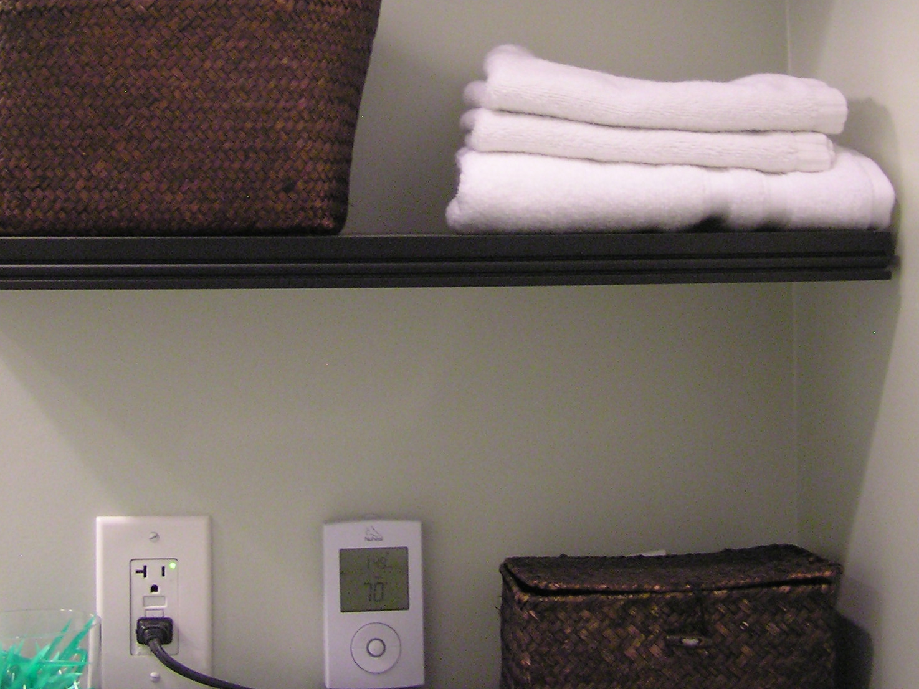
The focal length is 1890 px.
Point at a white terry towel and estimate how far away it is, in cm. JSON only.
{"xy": [660, 194], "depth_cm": 109.6}
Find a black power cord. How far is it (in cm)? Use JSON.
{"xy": [165, 636], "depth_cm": 120.2}
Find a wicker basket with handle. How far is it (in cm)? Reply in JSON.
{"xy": [154, 83], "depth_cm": 107.1}
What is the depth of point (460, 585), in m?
1.235
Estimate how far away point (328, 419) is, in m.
1.236
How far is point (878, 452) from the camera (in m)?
1.152
